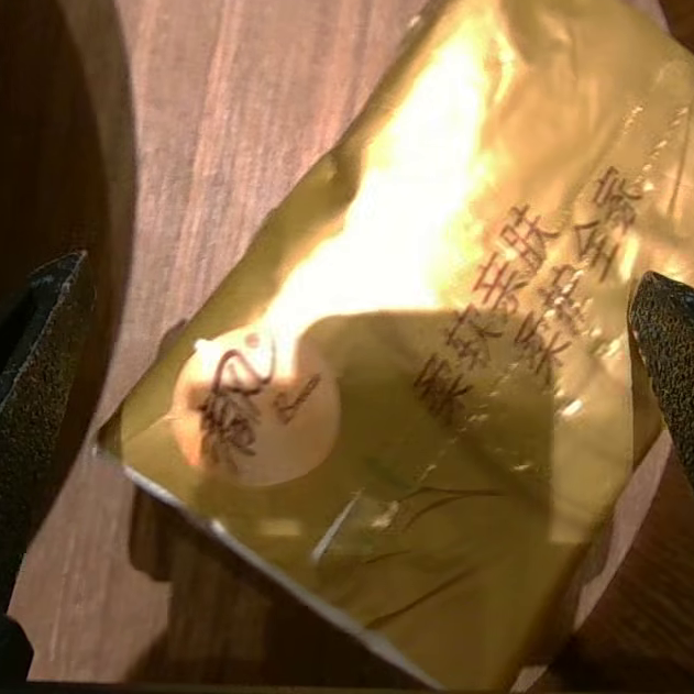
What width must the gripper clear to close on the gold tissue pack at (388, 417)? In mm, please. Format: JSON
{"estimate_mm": 82}

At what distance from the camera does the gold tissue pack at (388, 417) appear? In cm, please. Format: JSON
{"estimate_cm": 13.1}

